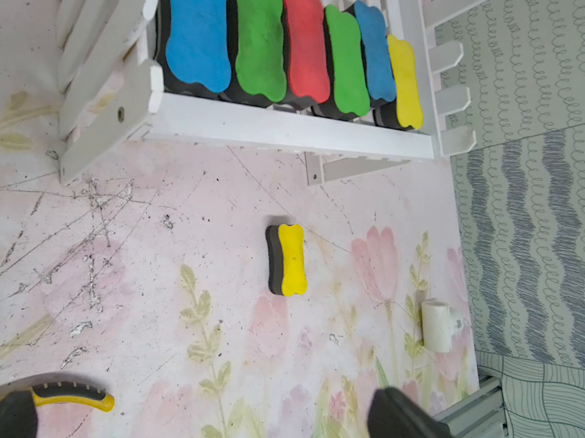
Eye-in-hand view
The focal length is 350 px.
**Question:** What depth does the camera see point (507,304) at? Reply in plain English.
**Answer:** Judging by eye, point (507,304) is 75.3 cm from the camera.

**Question:** What distance is point (264,392) from the camera at? Reply in plain English.
**Answer:** The photo places point (264,392) at a depth of 37.0 cm.

**Question:** Which is farther from the spot the photo was taken from, point (267,406) or point (18,18)? Reply in plain English.
**Answer:** As for point (267,406) and point (18,18), the farther away is point (267,406).

**Question:** the depth at point (2,283)? Reply in plain English.
**Answer:** Along the camera's viewing axis, point (2,283) is 20.9 cm out.

**Question:** Guess how far point (476,154) is from the lens. Reply in plain English.
**Answer:** The camera sees point (476,154) at a depth of 78.5 cm.

**Question:** what's the real distance point (2,283) to point (476,154)
Reply in plain English.
**Answer:** The estimated distance from point (476,154) to point (2,283) is 80.2 cm.

**Question:** How far do you reckon point (18,18) is from point (264,392)? Reply in plain English.
**Answer:** Point (264,392) lies at a distance from point (18,18) of about 38.8 cm.

